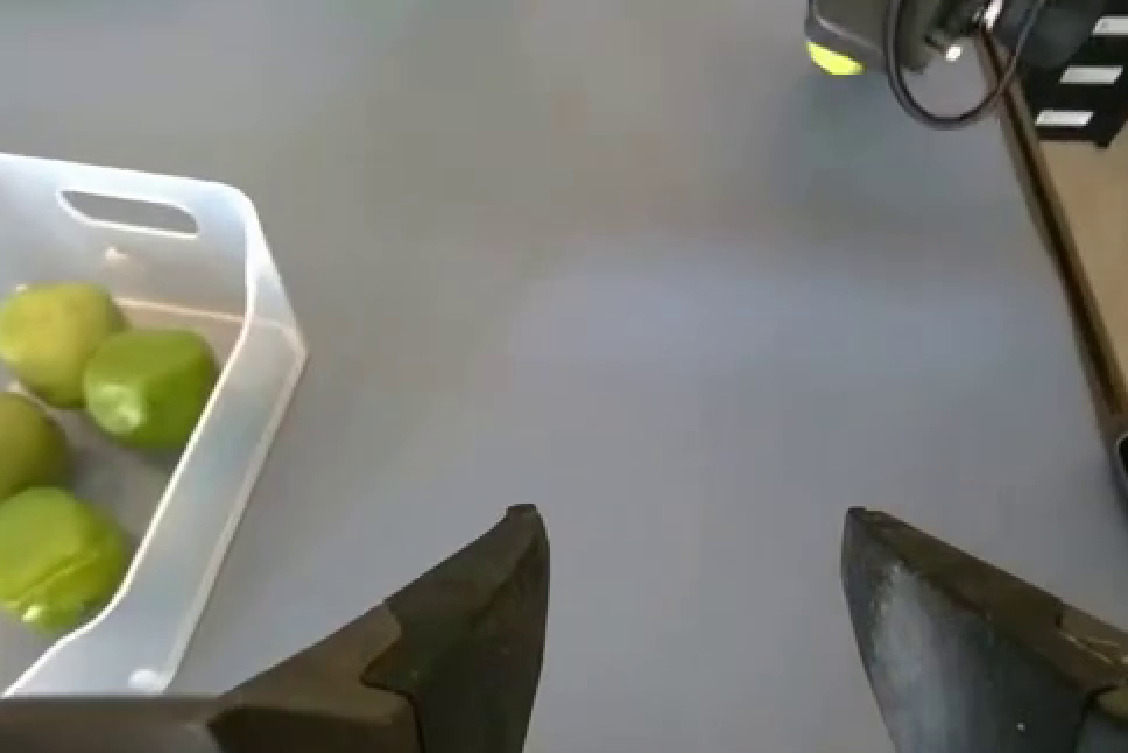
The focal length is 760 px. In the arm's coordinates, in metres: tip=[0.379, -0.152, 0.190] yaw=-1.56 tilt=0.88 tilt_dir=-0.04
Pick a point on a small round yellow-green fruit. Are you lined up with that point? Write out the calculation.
Small round yellow-green fruit: pixel (47, 549)
Going straight down, the gripper lands at: (629, 725)
Offset right in the image ≈ -0.203 m
Offset up in the image ≈ 0.049 m
Image right, in the arm's axes = (cos(yaw), sin(yaw)) = (cos(-1.56), sin(-1.56)) = (0.011, -1.000)
Image up, in the arm's axes = (-sin(yaw), cos(yaw)) = (1.000, 0.011)
Move = offset right · image right + offset up · image up = -0.203 · (0.011, -1.000) + 0.049 · (1.000, 0.011) = (0.047, 0.204) m
New position = tip + move = (0.379, -0.152) + (0.047, 0.204) = (0.426, 0.052) m
Length of the move = √(0.047² + 0.204²) = 0.209 m
Lined up (within 0.02 m)? 0.209 ≥ 0.02, so no
